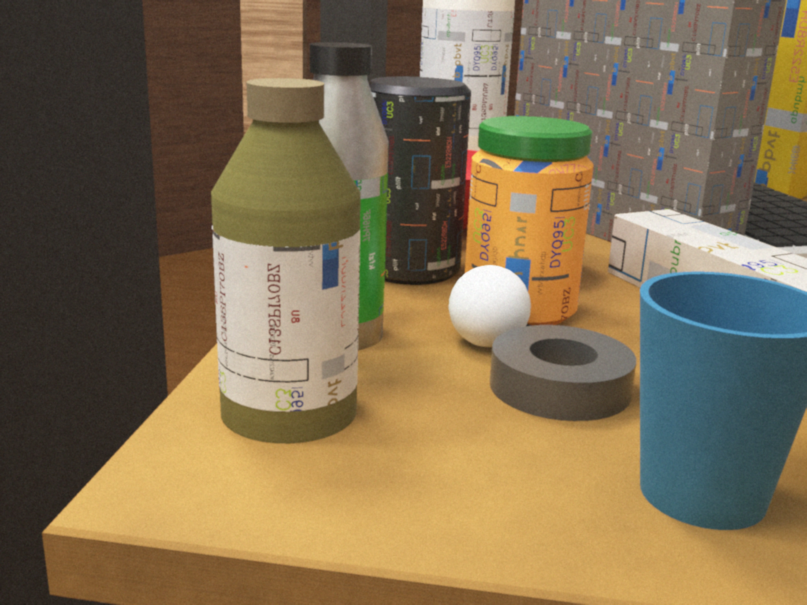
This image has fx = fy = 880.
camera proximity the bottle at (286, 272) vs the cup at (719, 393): The cup
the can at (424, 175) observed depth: 21 in
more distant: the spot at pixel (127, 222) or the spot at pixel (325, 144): The spot at pixel (127, 222)
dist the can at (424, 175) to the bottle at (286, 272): 8 in
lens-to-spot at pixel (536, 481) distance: 13 in
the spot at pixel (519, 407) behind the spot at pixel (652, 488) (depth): 3 in
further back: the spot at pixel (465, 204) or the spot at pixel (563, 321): The spot at pixel (465, 204)
